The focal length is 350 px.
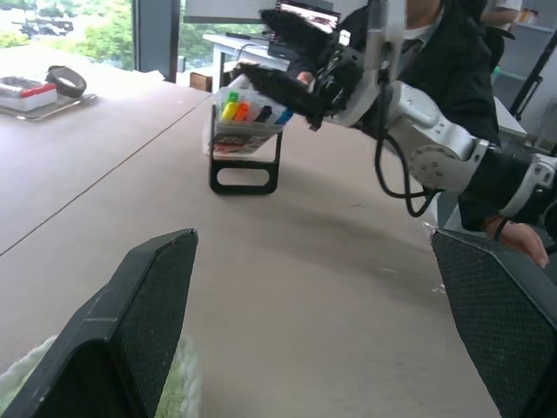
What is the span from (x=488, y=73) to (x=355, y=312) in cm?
70.0

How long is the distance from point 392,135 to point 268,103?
118mm

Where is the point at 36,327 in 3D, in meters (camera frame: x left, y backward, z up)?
(0.143, -0.200, -0.069)

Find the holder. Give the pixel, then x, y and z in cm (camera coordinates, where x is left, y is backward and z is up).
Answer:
(246, 139), at (3.4, -36.0, 7.5)

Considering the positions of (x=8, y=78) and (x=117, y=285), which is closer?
(x=117, y=285)

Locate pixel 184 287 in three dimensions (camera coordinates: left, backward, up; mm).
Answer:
(25, -91, -20)

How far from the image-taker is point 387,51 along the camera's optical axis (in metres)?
0.247

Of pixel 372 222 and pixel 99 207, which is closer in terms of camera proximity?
pixel 99 207

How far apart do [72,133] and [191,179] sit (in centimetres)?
16.6

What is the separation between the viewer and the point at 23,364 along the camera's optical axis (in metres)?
0.168

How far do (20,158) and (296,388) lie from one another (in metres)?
0.341

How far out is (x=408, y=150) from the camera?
1.034 feet

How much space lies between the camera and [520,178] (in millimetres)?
296

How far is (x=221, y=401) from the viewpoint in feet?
0.617

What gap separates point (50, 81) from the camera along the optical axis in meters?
0.461

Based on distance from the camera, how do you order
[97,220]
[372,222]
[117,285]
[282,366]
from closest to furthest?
[117,285], [282,366], [97,220], [372,222]

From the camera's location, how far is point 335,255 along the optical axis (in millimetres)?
317

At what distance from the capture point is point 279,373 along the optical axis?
21.1cm
